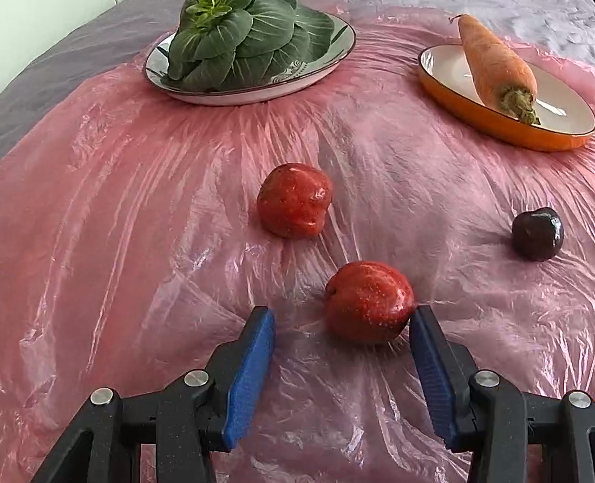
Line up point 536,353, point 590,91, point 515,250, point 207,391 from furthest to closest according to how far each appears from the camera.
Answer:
point 590,91 → point 515,250 → point 536,353 → point 207,391

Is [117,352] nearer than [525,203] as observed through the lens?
Yes

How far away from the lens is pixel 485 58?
19.8cm

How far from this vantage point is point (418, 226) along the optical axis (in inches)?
5.78

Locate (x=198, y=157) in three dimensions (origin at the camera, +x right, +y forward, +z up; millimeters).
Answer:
(-55, 173, 45)

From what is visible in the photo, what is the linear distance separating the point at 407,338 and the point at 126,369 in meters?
0.109

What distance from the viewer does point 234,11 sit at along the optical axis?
182mm

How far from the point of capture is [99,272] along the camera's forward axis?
12.9cm

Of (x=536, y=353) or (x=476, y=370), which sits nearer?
(x=476, y=370)

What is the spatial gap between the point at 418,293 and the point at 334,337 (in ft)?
0.131

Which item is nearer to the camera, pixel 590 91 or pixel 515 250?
pixel 515 250

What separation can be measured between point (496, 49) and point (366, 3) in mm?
211

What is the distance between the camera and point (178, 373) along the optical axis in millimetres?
110

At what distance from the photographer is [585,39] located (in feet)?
1.422

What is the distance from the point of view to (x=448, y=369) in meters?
0.078

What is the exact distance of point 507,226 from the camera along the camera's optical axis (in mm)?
145

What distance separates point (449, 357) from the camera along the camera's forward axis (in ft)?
0.270

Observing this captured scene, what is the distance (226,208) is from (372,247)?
0.069 metres

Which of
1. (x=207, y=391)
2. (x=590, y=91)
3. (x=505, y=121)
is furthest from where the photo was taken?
(x=590, y=91)

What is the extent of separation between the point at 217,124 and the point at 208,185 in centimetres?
5.7

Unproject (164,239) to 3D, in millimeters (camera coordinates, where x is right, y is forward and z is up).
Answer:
(-60, 141, 1)

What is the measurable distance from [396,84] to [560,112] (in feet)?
0.507

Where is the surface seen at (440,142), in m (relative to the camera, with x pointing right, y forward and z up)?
(0.086, 0.183, 0.061)
